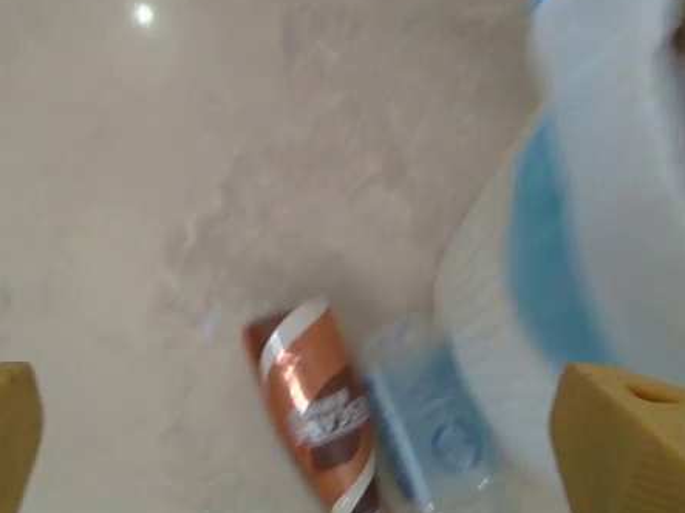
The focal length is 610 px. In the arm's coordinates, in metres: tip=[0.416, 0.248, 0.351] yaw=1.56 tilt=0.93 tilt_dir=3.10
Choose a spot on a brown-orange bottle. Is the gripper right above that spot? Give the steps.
Brown-orange bottle: at (322, 411)
Where the gripper would land: (273, 452)
Error right in the image ~ 0.027 m
Error up in the image ~ 0.020 m
Image right, in the arm's axes = (cos(yaw), sin(yaw)) = (cos(1.56), sin(1.56)) = (0.011, 1.000)
Image up, in the arm's axes = (-sin(yaw), cos(yaw)) = (-1.000, 0.011)
Move = error right * image right + error up * image up = 0.027 * (0.011, 1.000) + 0.020 * (-1.000, 0.011) = (-0.020, 0.027) m
Target = tip + move = (0.416, 0.248) + (-0.020, 0.027) = (0.396, 0.275) m
Distance to move = sqrt((-0.020)**2 + 0.027**2) = 0.034 m
Lined up (within 0.02 m)? 0.034 >= 0.02, so no
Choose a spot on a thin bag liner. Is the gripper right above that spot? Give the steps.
Thin bag liner: at (620, 37)
Where the gripper would land: (273, 452)
Error right in the image ~ 0.086 m
Error up in the image ~ 0.092 m
Image right, in the arm's axes = (cos(yaw), sin(yaw)) = (cos(1.56), sin(1.56)) = (0.011, 1.000)
Image up, in the arm's axes = (-sin(yaw), cos(yaw)) = (-1.000, 0.011)
Move = error right * image right + error up * image up = 0.086 * (0.011, 1.000) + 0.092 * (-1.000, 0.011) = (-0.091, 0.087) m
Target = tip + move = (0.416, 0.248) + (-0.091, 0.087) = (0.325, 0.335) m
Distance to move = sqrt((-0.091)**2 + 0.087**2) = 0.126 m
Lined up (within 0.02 m)? 0.126 >= 0.02, so no
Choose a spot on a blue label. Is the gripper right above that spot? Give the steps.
Blue label: at (432, 421)
Where the gripper would land: (273, 452)
Error right in the image ~ 0.090 m
Error up in the image ~ 0.016 m
Image right, in the arm's axes = (cos(yaw), sin(yaw)) = (cos(1.56), sin(1.56)) = (0.011, 1.000)
Image up, in the arm's axes = (-sin(yaw), cos(yaw)) = (-1.000, 0.011)
Move = error right * image right + error up * image up = 0.090 * (0.011, 1.000) + 0.016 * (-1.000, 0.011) = (-0.015, 0.090) m
Target = tip + move = (0.416, 0.248) + (-0.015, 0.090) = (0.401, 0.338) m
Distance to move = sqrt((-0.015)**2 + 0.090**2) = 0.091 m
Lined up (within 0.02 m)? 0.091 >= 0.02, so no
